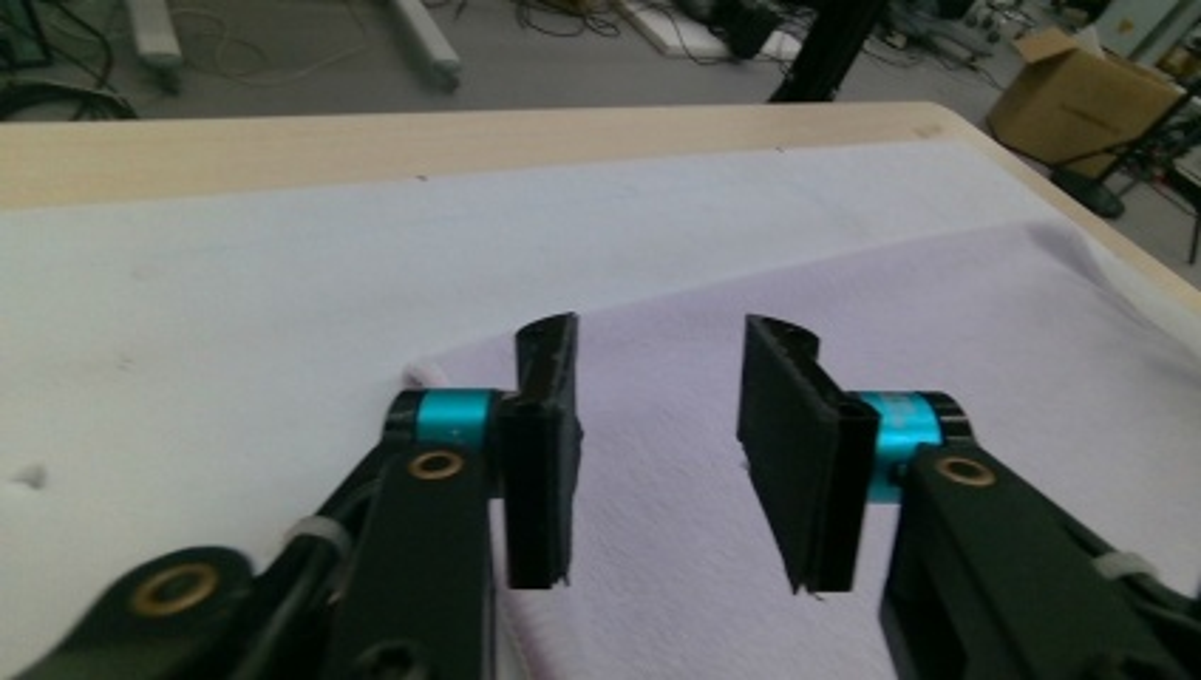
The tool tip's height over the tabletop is 0.066m.
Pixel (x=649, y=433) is 0.000m above the tabletop.
